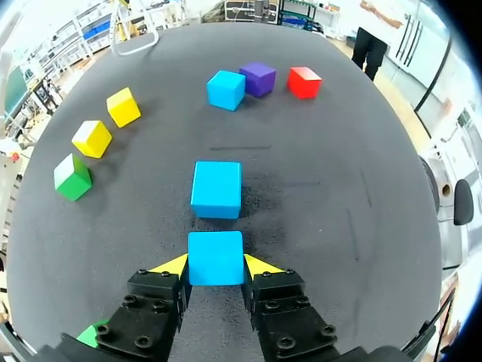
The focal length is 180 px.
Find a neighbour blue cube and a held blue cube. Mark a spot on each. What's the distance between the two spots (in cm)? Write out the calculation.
Neighbour blue cube: pixel (216, 188), depth ≈ 10.8 cm
Held blue cube: pixel (216, 257), depth ≈ 9.4 cm
Difference in the image plane ≈ 3.8 cm
Depth difference = 10.8 - 9.4 = 1.4 cm
Distance = √(difference in the image plane² + depth difference²) = √(3.8² + 1.4²) = 4.0 cm
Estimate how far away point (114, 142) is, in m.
0.167
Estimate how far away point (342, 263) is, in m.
0.111
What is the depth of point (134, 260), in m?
0.119
